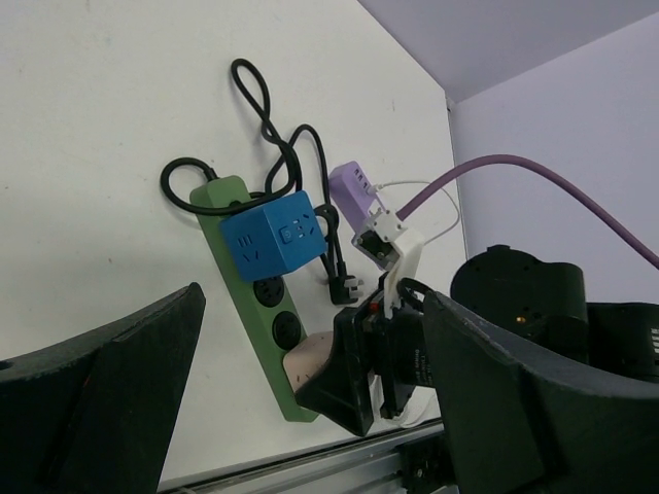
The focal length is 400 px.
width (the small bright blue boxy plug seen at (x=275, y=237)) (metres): 0.06
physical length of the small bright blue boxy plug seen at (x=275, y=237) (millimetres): 80
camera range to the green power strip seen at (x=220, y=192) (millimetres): 361
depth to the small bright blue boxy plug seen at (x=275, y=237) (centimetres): 32
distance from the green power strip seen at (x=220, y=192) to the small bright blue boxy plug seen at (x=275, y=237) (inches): 3
